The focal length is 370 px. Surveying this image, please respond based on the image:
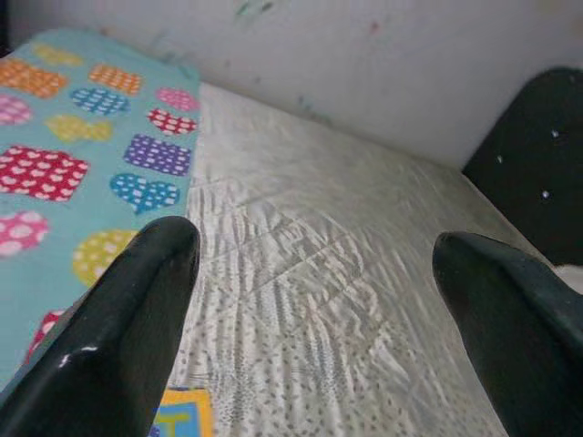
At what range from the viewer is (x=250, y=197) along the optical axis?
0.81 meters

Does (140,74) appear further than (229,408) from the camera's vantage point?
Yes

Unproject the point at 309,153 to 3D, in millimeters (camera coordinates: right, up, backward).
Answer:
(44, 203, -1134)

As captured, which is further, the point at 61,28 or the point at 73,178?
the point at 61,28

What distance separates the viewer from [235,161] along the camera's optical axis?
2.961 feet

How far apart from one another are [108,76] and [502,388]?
1.10 metres

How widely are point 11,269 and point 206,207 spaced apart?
326mm

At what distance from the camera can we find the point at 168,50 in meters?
1.20

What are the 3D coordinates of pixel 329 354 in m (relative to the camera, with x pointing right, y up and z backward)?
(0.051, -0.201, -0.555)

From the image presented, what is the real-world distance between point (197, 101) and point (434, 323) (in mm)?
858

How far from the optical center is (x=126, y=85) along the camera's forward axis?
3.150 feet

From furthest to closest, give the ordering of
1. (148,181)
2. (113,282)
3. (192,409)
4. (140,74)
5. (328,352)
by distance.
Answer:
(140,74), (148,181), (328,352), (192,409), (113,282)

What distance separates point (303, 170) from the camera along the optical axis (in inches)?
40.09

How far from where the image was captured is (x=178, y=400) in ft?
1.36

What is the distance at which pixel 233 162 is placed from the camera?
894mm

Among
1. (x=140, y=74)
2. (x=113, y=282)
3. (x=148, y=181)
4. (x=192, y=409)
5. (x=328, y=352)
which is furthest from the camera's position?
(x=140, y=74)

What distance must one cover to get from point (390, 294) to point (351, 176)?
1.586 ft

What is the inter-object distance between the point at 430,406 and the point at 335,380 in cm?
15.8

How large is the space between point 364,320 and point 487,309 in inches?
23.43

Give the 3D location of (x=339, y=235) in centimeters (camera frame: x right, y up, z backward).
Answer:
(9.9, -3.4, -82.9)

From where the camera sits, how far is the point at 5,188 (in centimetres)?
55.1

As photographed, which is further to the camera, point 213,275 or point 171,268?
point 213,275

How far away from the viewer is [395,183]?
1.24 m
